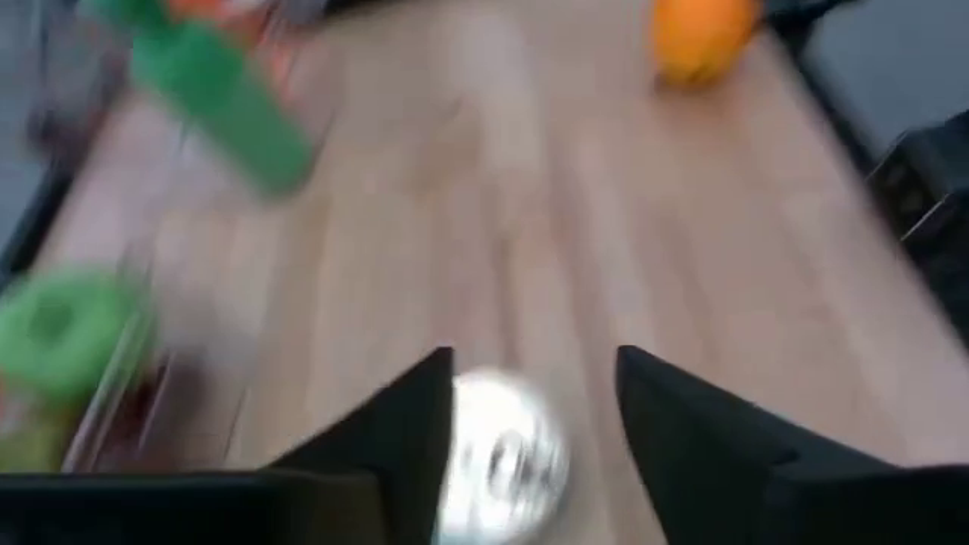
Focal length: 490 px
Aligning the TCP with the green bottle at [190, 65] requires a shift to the left.
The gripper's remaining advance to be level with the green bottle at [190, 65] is 283mm.
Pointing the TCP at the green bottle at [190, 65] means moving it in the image up.
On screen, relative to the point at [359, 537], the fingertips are higher.
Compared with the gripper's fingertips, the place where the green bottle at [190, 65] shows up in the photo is higher.
